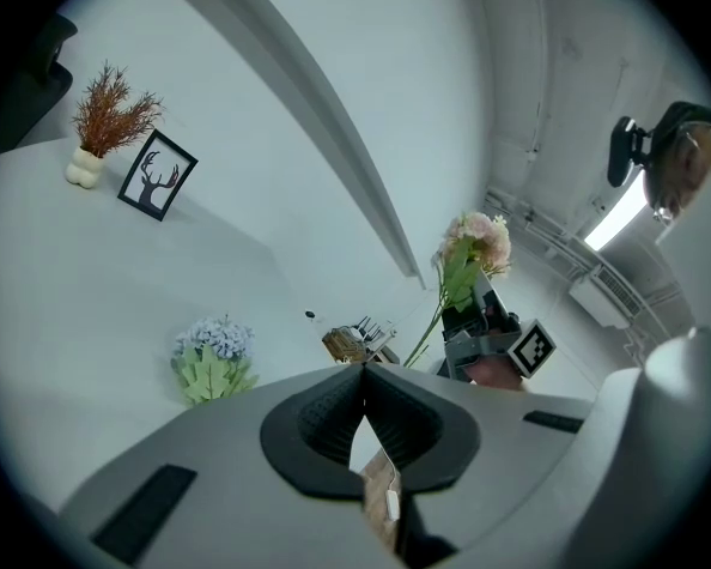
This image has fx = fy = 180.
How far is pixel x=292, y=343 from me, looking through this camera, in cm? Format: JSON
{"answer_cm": 46.5}
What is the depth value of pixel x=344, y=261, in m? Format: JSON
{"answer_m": 1.410}
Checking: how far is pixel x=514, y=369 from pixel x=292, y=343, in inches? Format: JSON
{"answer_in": 18.8}
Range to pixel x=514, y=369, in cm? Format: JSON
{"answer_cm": 18.5}
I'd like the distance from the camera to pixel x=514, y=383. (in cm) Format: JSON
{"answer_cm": 18.0}
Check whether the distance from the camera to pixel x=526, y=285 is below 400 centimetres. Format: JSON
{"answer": true}
